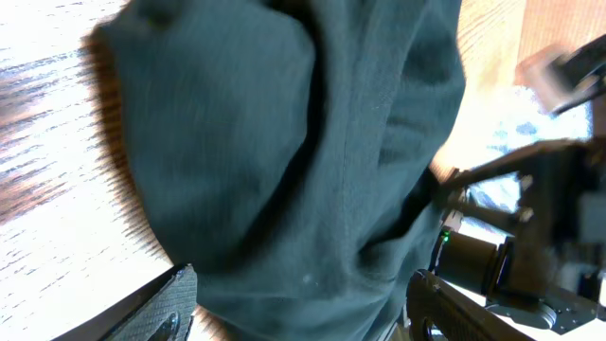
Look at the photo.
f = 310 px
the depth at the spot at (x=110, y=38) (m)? ~0.103 m.
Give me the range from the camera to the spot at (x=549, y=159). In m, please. ~0.191 m.
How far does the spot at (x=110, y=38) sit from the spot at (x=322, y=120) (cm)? ~8.3 cm.
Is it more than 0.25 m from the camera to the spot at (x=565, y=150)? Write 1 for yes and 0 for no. 0
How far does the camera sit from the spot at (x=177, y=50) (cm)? ~10.1 cm.
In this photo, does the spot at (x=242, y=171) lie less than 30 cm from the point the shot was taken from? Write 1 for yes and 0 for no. 1
